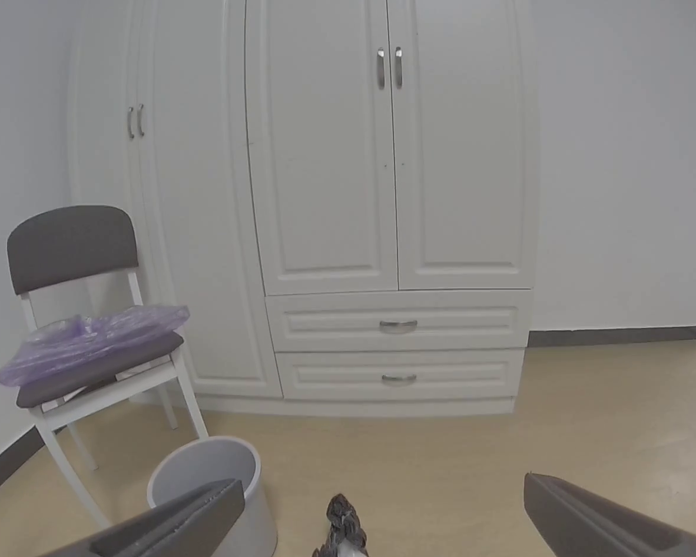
point (359,445) depth value: 83.7 cm
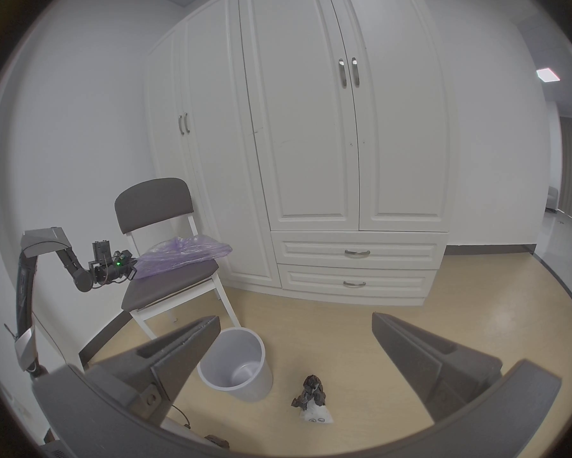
point (430,179) depth value: 47.1 cm
